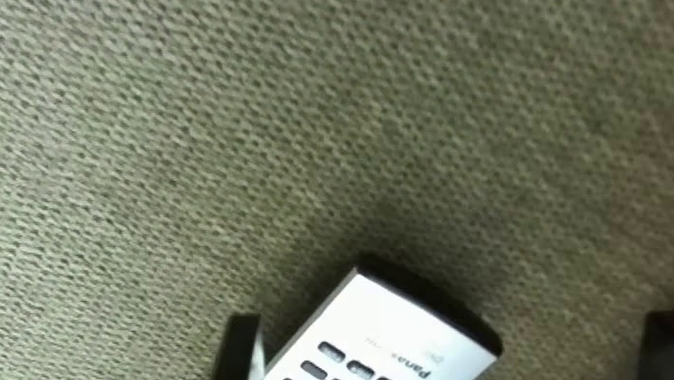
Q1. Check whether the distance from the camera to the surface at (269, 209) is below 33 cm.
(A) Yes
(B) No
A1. A

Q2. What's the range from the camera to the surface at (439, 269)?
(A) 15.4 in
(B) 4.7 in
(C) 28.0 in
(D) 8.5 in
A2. D

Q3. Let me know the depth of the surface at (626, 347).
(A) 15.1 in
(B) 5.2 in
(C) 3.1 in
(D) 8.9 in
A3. D

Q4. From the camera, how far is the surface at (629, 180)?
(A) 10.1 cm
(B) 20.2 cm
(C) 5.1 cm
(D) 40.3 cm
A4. B

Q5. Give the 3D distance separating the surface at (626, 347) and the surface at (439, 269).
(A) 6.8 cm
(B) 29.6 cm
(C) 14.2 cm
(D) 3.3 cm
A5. A

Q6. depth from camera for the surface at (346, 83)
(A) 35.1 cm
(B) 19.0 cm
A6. B

